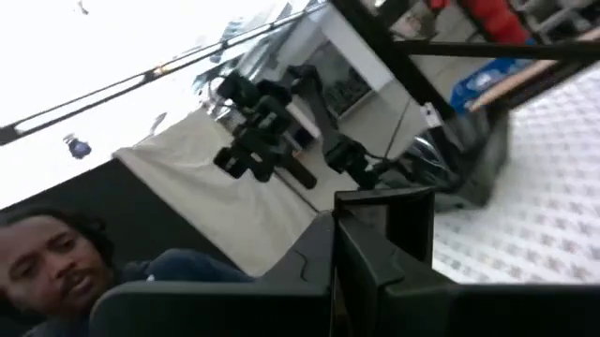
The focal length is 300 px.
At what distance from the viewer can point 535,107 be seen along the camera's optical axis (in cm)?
25.5

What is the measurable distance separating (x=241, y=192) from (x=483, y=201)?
7.764 ft

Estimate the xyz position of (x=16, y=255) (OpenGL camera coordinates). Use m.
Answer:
(-0.465, -0.138, -0.489)

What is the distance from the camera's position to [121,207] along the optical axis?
220.6 centimetres

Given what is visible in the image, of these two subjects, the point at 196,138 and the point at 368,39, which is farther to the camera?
the point at 196,138

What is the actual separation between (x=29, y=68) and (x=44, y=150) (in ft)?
1.96

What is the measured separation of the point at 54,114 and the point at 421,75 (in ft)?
9.38

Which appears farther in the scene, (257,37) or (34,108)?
(257,37)

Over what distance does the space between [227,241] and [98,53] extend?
190.4 cm

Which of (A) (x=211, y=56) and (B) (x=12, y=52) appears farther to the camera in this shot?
(A) (x=211, y=56)

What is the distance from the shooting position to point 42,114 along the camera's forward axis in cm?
232.6

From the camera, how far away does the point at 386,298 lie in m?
0.06

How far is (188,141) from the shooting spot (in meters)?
2.45

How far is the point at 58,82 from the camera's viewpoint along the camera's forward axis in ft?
7.73

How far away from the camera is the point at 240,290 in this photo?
1.40 inches

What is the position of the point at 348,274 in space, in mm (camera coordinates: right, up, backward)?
(13, -29, -83)

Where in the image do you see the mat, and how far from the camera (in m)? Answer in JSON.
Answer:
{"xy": [534, 187], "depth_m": 0.187}

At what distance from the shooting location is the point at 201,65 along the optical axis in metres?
3.33
